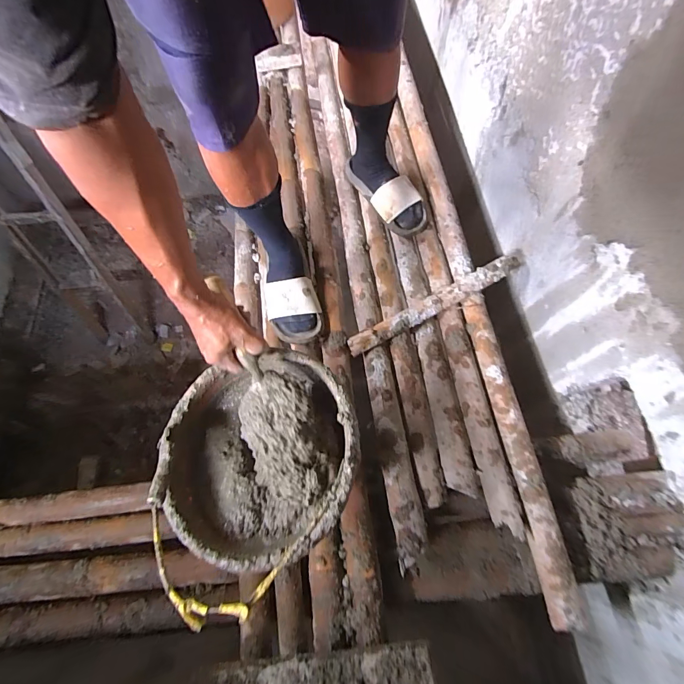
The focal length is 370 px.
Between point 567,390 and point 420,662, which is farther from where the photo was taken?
point 567,390

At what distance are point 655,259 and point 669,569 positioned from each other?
0.517 meters

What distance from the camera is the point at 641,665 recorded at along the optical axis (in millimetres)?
626

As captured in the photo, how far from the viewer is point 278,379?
0.497m

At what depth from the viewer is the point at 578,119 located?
656 millimetres

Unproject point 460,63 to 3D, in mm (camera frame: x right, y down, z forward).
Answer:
(340, -796, 1067)

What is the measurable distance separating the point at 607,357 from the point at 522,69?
0.639 metres

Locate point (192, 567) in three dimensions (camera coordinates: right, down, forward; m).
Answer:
(-0.266, 0.403, 0.665)

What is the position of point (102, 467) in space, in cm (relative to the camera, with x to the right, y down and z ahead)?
(-140.1, 73.6, 218.4)

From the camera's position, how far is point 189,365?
2576 mm

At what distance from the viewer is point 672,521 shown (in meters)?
0.650

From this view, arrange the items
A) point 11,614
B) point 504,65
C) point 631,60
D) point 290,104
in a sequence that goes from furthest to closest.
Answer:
point 290,104, point 504,65, point 11,614, point 631,60

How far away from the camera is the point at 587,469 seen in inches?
29.10

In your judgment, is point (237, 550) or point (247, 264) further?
point (247, 264)

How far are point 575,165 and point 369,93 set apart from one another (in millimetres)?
389

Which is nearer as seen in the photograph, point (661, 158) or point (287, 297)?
point (661, 158)

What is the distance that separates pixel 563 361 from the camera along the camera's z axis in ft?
2.462

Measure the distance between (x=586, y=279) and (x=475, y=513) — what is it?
0.472 meters

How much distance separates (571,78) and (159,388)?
247.5 cm

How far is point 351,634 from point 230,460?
1.083ft

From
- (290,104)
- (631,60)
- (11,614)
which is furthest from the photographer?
(290,104)

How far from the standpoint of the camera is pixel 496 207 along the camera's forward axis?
0.950 m

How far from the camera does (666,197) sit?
19.24 inches
